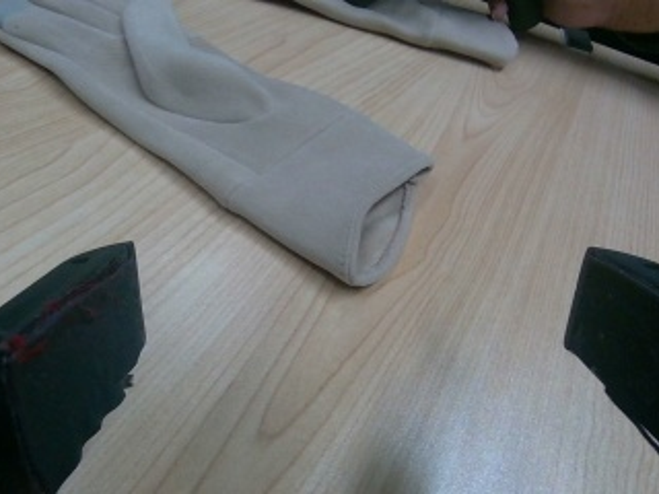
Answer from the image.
Judging from the image, how far is the spot at pixel (289,182) from the spot at pixel (192,320)?
[1] 12 centimetres
[2] 19 centimetres
[3] 7 centimetres
[4] 4 centimetres

3

is the spot at pixel (5,266) nearer to camera compared to the spot at pixel (334,38)
[1] No
[2] Yes

2

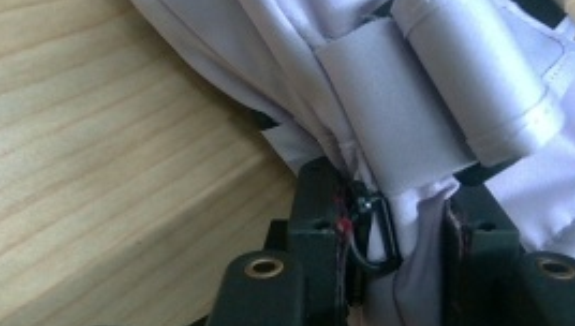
Judging from the image, how far is the spot at pixel (361,9) from the spot at pixel (123,157)?
[1] 3 centimetres
[2] 6 centimetres

2

is the spot at pixel (230,288) nearer to camera compared to the spot at pixel (123,157)
[1] Yes
[2] No

1

